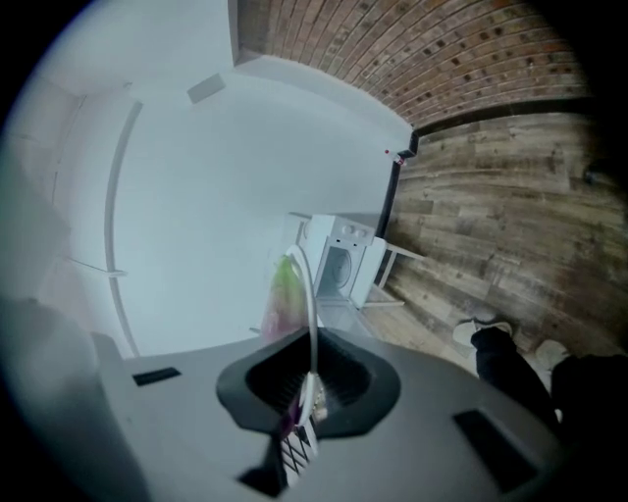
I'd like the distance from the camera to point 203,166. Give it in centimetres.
67.3 cm
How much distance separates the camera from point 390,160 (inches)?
40.9 in
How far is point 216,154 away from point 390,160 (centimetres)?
126.2 cm
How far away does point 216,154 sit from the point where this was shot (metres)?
0.680 m
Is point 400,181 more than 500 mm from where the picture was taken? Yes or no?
yes
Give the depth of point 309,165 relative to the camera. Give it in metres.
0.870 m
